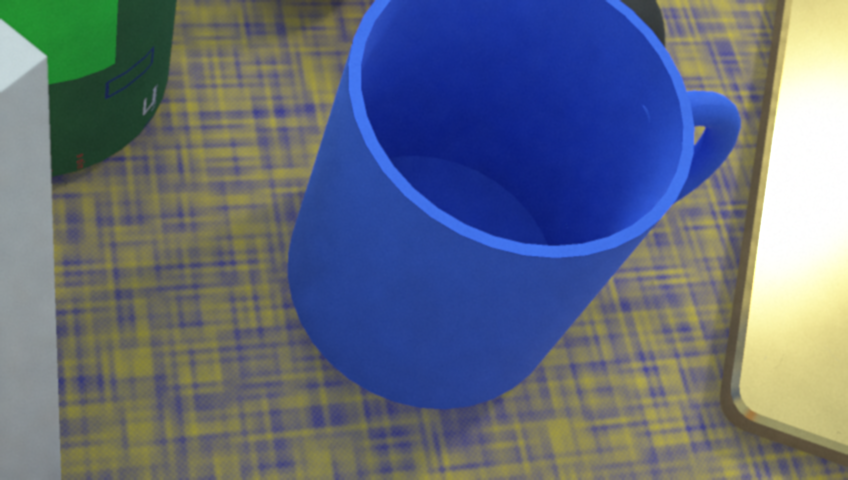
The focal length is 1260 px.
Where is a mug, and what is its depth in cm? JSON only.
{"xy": [501, 162], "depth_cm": 40.8}
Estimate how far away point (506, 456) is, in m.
0.38
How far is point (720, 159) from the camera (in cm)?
37.2
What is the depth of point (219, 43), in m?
0.42
